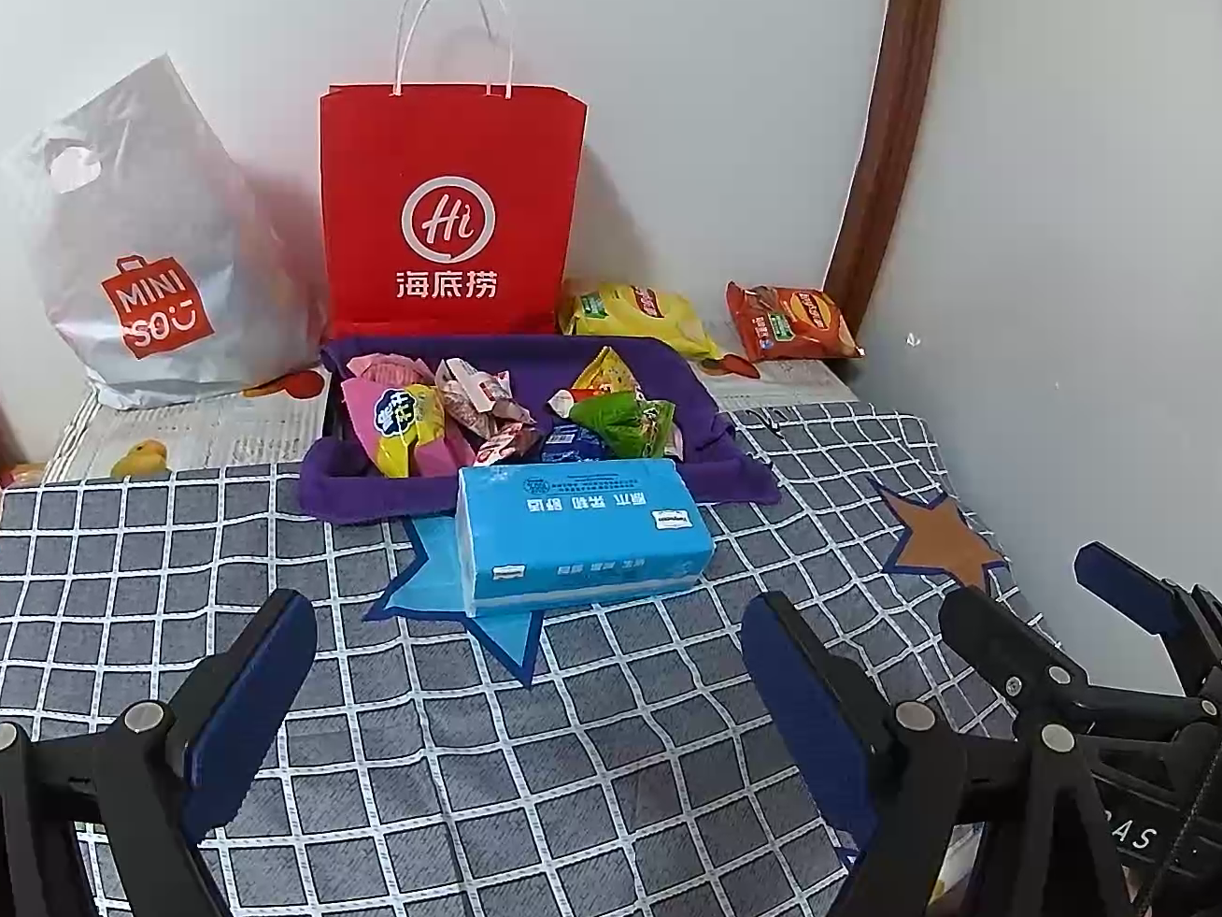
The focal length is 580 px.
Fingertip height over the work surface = 206 mm
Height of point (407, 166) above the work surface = 198 mm
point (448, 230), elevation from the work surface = 137 mm
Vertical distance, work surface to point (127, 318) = 92 mm
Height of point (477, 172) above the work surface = 194 mm
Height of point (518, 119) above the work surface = 245 mm
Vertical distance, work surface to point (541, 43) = 315 mm
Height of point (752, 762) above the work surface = 0 mm
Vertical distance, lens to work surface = 316 mm
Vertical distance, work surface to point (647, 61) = 313 mm
